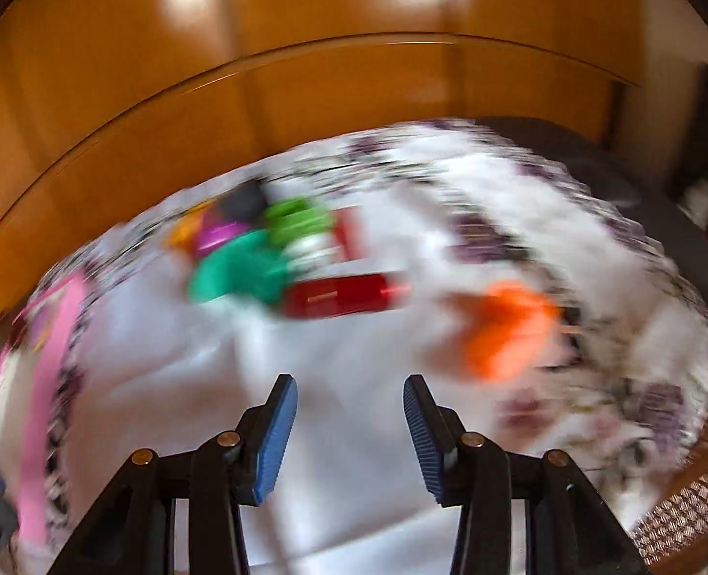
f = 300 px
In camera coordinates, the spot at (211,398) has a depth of 157 mm.
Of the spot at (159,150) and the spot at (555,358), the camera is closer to the spot at (555,358).
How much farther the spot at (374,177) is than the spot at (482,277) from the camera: 112 mm.
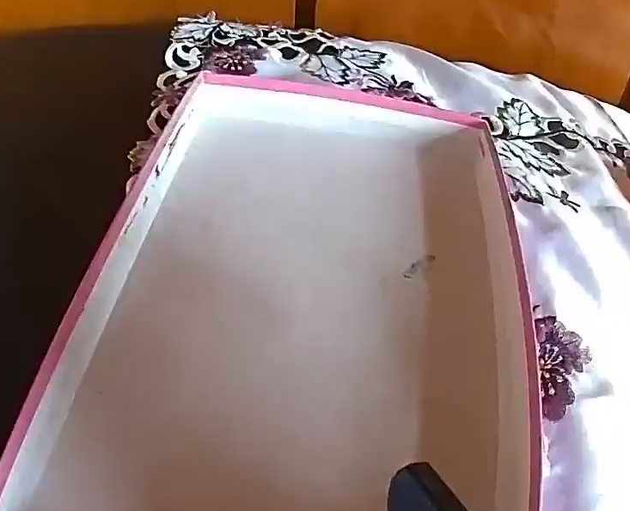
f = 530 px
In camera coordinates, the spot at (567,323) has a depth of 261 mm.
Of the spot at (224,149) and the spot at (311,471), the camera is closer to the spot at (311,471).
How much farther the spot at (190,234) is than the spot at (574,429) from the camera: 41 mm.
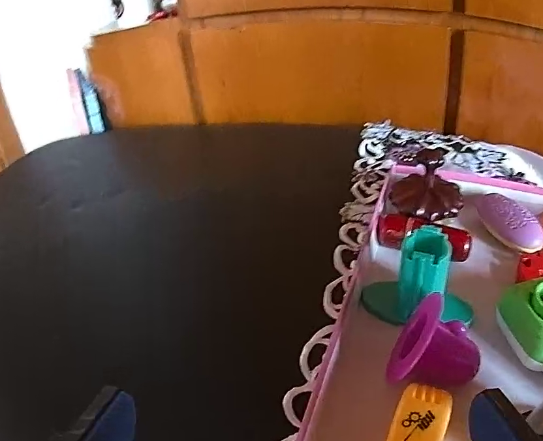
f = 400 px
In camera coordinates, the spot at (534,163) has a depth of 405 mm.
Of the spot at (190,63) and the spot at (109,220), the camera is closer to the spot at (109,220).
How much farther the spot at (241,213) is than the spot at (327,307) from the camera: 112 mm.
